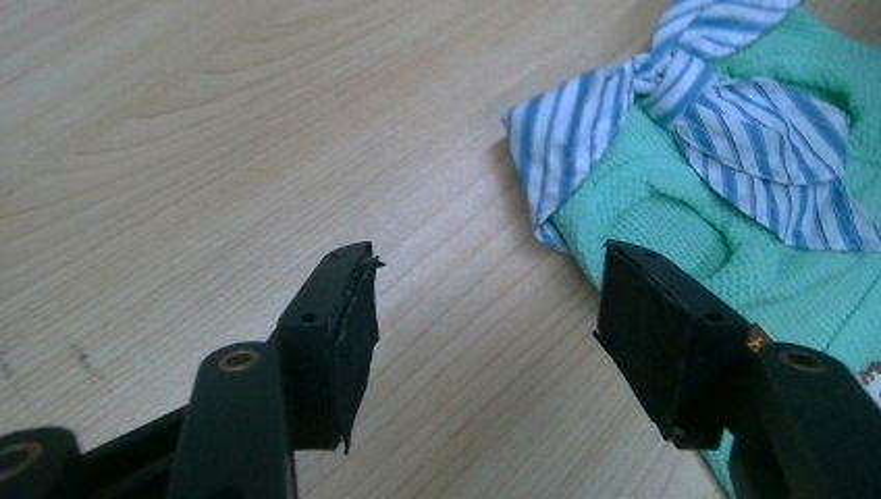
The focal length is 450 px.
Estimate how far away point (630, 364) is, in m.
0.090
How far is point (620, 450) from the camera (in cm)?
15.9
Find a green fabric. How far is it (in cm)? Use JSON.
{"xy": [643, 202], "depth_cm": 17.0}
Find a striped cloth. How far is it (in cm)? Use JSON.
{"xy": [759, 136], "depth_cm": 16.1}
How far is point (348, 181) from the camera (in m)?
0.171
